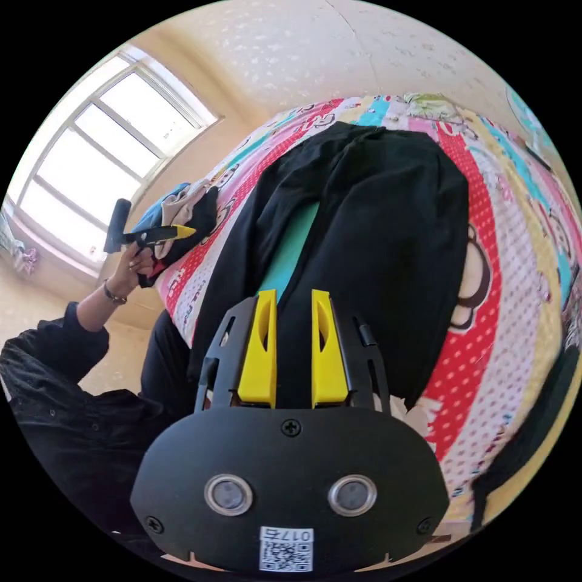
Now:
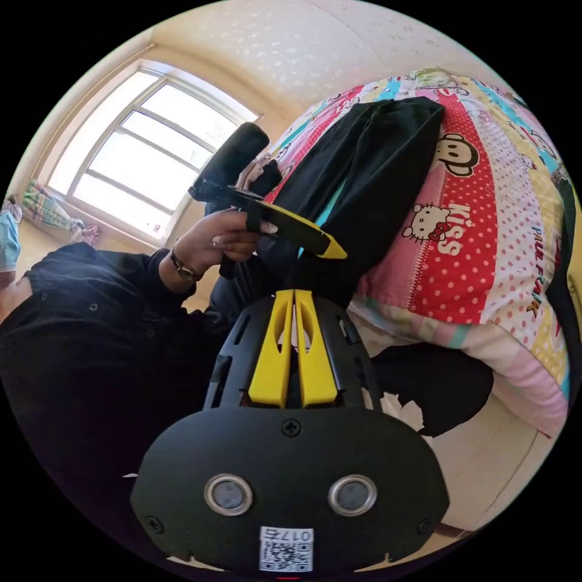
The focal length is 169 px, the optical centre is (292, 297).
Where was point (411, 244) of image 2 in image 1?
hidden
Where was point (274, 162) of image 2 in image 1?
[215, 189]
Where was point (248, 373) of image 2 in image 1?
on the gripper
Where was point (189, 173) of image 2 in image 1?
[131, 182]
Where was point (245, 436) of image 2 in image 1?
on the gripper
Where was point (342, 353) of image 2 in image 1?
on the gripper
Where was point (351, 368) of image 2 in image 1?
on the gripper
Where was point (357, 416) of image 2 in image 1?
on the gripper
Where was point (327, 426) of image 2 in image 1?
on the gripper
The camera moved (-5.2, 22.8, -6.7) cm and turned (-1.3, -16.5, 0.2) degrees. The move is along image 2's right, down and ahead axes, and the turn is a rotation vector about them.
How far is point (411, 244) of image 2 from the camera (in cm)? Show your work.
In image 1: hidden, so can't triangulate
Estimated depth ≈ 18.3 cm
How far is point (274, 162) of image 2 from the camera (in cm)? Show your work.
In image 1: (215, 189)
Lens distortion: too large to triangulate
Estimated depth ≈ 67.3 cm
